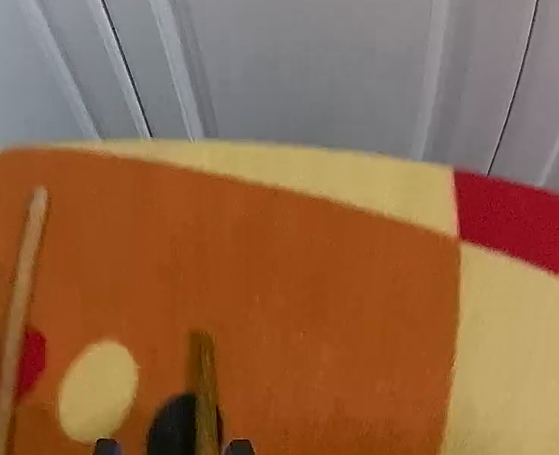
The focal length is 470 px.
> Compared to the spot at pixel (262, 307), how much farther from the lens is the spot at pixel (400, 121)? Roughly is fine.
35 cm
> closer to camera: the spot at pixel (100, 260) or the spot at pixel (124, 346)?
the spot at pixel (124, 346)
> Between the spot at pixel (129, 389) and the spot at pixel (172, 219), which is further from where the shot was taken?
the spot at pixel (172, 219)
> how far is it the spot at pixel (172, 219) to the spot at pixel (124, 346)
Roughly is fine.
6 cm
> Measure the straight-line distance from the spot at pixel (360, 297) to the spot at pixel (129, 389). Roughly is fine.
10 cm
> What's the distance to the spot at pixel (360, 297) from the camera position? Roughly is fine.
18 cm
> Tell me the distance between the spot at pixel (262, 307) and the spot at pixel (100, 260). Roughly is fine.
8 cm
